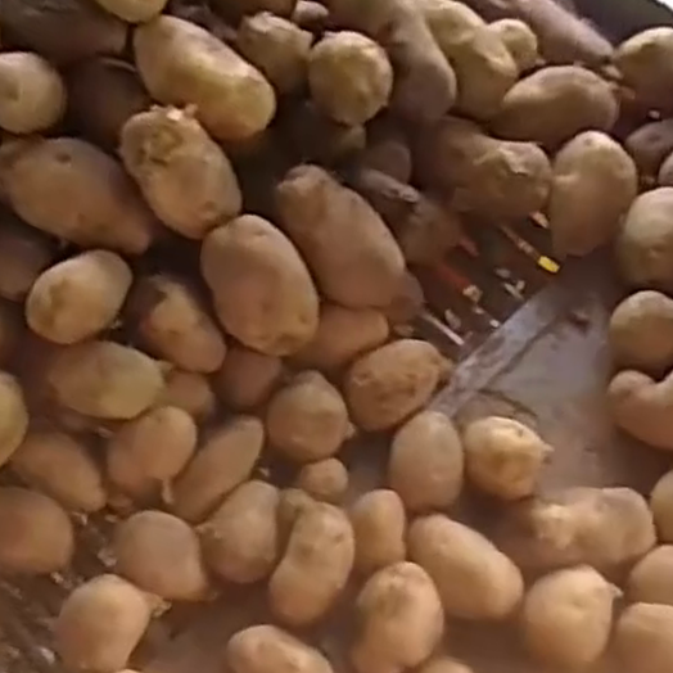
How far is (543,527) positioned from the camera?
615mm

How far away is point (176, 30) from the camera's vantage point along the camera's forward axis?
660mm

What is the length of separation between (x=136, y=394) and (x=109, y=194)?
0.135 metres

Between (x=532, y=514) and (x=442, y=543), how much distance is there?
0.063 m

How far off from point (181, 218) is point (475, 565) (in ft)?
0.984

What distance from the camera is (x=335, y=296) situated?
26.74 inches

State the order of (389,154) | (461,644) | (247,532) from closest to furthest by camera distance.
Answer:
(247,532)
(461,644)
(389,154)

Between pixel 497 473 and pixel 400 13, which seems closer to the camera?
pixel 497 473

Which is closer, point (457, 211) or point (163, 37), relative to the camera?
point (163, 37)

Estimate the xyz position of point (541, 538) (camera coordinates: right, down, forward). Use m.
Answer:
(0.135, 0.133, 0.615)

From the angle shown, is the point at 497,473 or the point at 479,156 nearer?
the point at 497,473

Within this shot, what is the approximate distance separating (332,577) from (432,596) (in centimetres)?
6.6

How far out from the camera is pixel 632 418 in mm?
671

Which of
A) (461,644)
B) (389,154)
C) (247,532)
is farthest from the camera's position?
(389,154)

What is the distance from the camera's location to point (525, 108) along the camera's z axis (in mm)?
767

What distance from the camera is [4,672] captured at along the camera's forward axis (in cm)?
62.2

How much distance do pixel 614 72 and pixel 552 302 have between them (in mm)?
216

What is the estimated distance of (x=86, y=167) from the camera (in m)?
0.648

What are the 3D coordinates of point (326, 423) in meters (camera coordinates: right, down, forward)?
(-0.007, 0.061, 0.654)

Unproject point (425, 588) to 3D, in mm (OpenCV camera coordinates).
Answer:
(56, 159, 583)

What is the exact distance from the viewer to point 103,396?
608 mm

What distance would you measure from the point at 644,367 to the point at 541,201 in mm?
156

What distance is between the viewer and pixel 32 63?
65.5 centimetres
